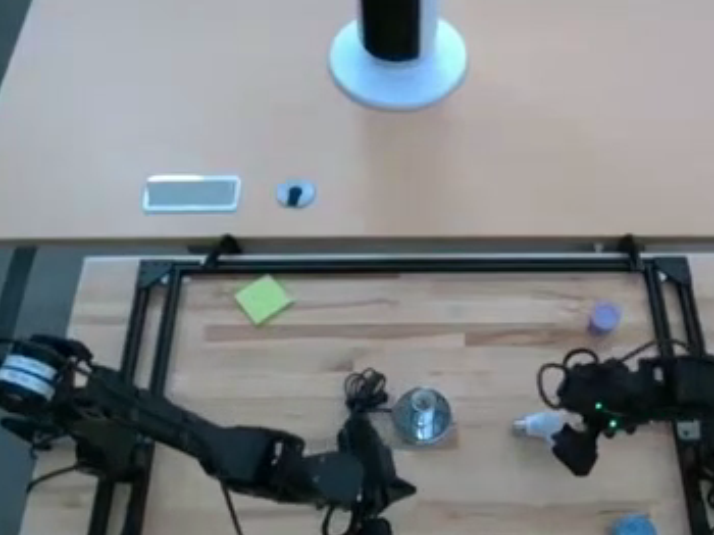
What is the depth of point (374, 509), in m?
0.849
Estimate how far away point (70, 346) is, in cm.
69.3
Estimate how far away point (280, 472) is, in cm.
76.2
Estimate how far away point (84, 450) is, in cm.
88.3
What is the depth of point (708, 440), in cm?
90.8
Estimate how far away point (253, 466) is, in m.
0.760
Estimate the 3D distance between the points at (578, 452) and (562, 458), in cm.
2.4
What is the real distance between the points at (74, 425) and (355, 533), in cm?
37.0
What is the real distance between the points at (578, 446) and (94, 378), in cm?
61.7
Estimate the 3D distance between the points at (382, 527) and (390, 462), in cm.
8.2
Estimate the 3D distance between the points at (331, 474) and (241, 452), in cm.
11.1
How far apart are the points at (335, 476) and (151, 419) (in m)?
0.209
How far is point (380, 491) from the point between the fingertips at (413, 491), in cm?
7.6
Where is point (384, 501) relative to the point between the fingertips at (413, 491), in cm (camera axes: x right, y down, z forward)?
-3.9, 0.0, -6.6
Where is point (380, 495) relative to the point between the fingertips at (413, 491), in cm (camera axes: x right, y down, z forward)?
-4.4, -0.8, -6.4
